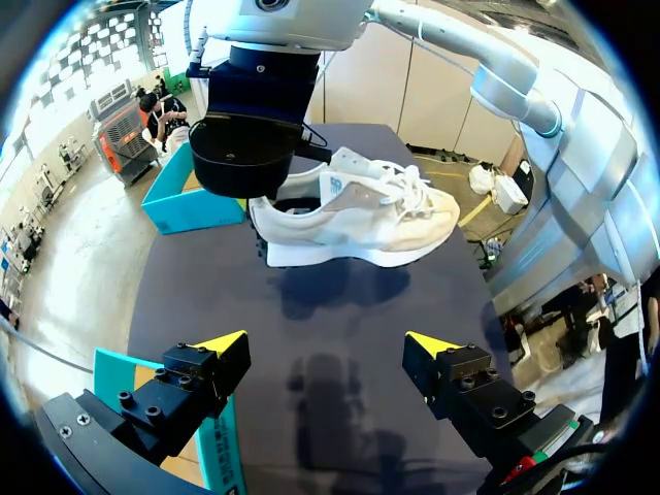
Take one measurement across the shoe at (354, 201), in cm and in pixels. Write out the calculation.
Physical size ≈ 12.9 cm
Endpoints: (354, 153), (354, 257)
Apparent size = 257 - 153 = 104 px
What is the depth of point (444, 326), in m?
0.421
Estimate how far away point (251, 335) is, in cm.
41.0
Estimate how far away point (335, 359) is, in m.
0.388
